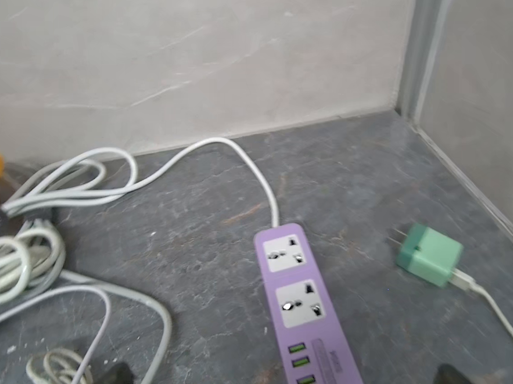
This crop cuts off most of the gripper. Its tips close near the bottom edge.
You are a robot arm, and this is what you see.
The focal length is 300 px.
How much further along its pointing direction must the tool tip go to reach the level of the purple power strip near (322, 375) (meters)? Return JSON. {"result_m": 0.076}
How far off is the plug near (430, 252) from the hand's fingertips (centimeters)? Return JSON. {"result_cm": 22.5}
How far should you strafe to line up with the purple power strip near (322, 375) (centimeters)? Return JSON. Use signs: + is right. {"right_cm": 2.3}
